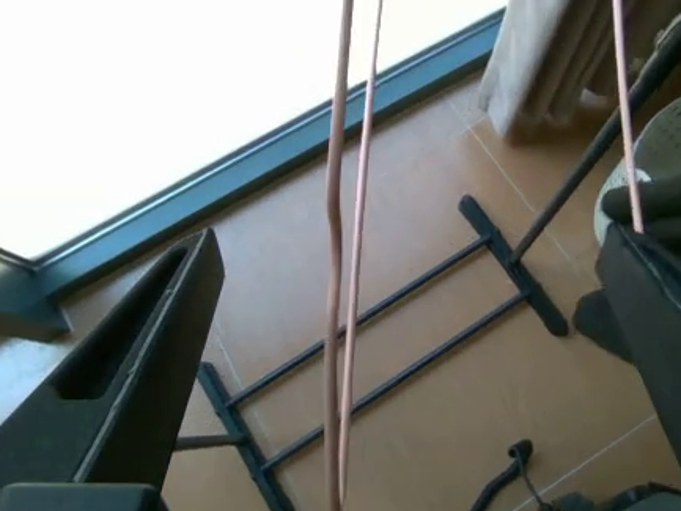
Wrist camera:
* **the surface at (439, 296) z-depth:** 1.23 m
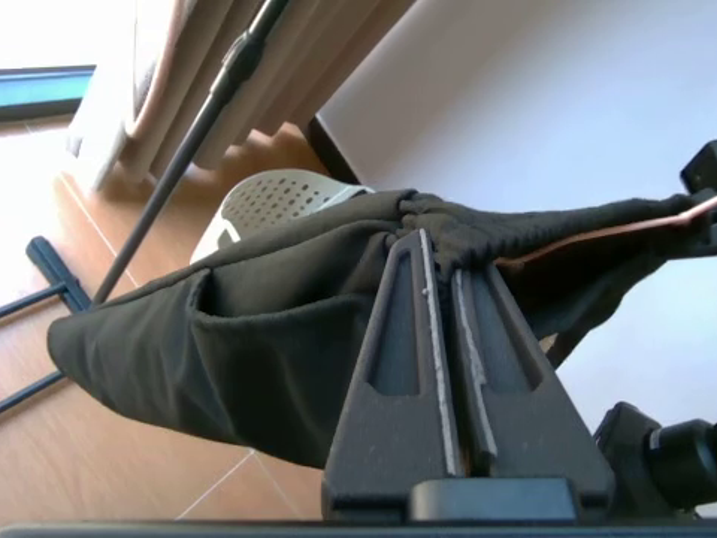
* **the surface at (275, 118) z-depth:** 1.51 m
